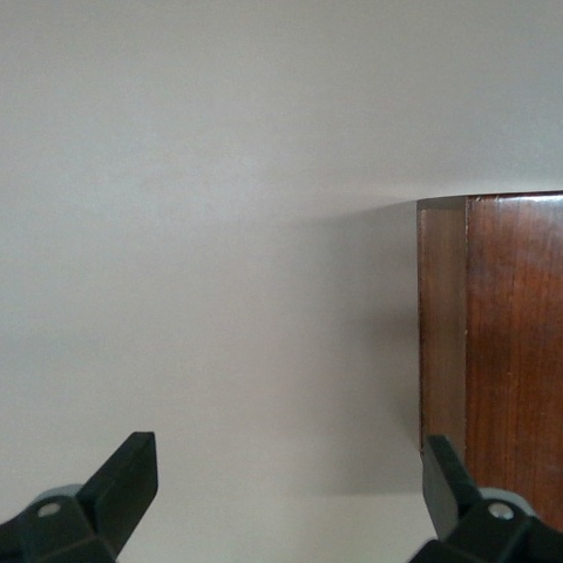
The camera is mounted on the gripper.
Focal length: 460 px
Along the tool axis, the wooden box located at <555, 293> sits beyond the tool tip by 21.9 centimeters.
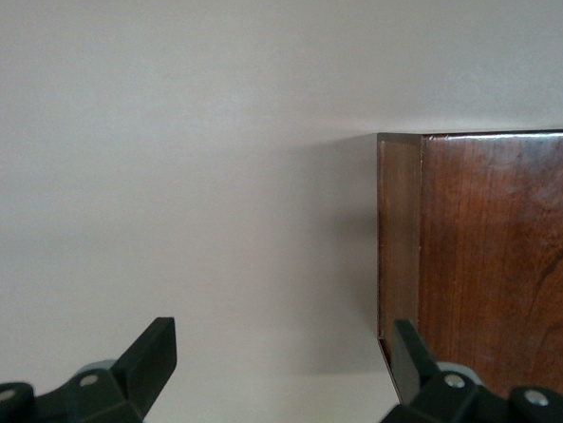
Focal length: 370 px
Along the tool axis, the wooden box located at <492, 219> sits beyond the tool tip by 20.9 centimeters.
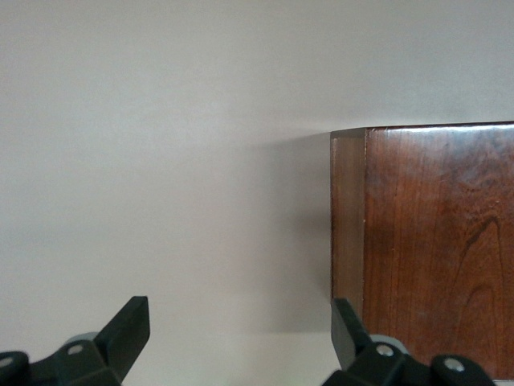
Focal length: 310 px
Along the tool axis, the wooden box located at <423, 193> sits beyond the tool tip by 22.1 centimeters.
